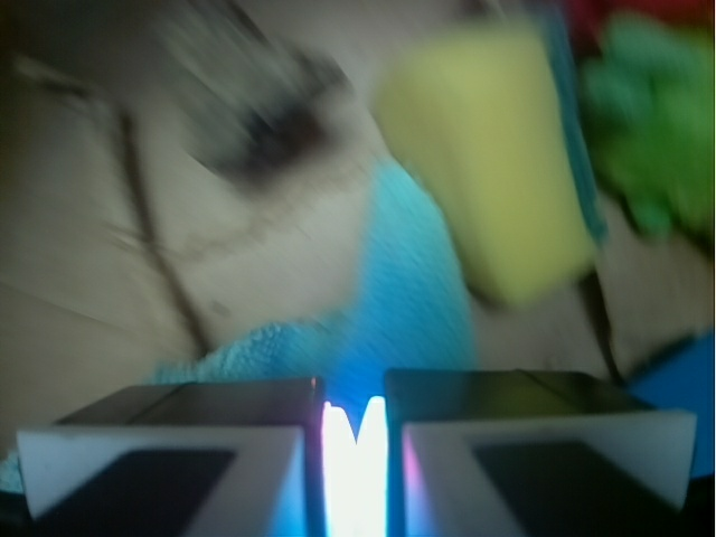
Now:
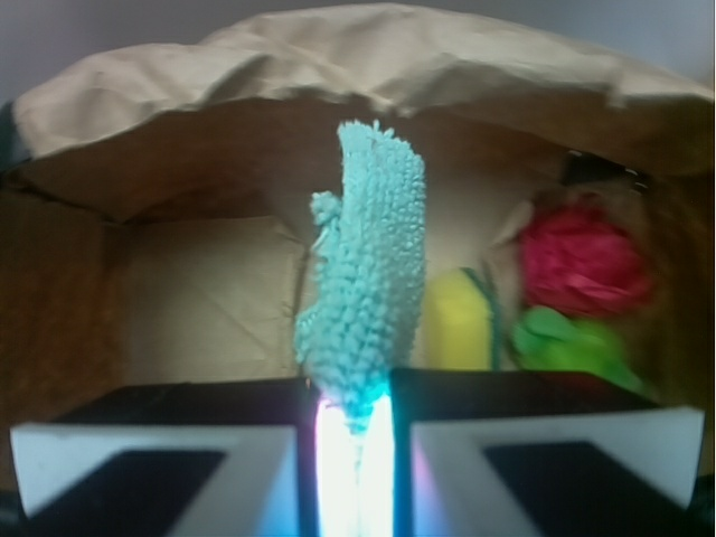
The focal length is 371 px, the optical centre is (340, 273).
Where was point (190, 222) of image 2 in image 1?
out of view
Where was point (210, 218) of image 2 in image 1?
out of view
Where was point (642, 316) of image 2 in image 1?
out of view
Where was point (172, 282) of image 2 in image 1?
out of view
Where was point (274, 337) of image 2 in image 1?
[130, 302]
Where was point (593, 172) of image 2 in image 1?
out of view
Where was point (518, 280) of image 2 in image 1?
[537, 14]
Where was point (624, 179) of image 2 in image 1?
out of view
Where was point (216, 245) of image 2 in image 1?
out of view
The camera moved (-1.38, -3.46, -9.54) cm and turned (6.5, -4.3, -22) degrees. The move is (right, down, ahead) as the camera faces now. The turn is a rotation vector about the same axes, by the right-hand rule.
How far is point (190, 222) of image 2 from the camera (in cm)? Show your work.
Match in image 1: out of view, so can't triangulate
Depth by eye: about 20.4 cm
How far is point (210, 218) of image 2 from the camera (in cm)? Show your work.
Match in image 1: out of view, so can't triangulate
Depth by eye: about 20.3 cm
